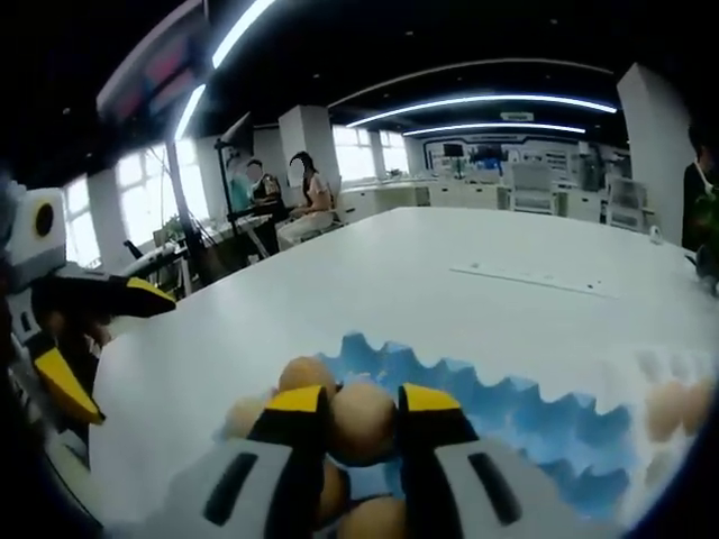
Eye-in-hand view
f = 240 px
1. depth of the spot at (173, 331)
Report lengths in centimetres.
The spot at (173, 331) sits about 29.4 cm away.
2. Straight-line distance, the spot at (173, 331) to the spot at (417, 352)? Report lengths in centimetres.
roughly 37.7 cm
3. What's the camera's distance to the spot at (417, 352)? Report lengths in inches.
Maybe 8.1 in.
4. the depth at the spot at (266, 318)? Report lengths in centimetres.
It's 30.1 cm away.
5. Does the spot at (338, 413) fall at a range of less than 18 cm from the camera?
Yes
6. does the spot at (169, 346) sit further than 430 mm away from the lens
No
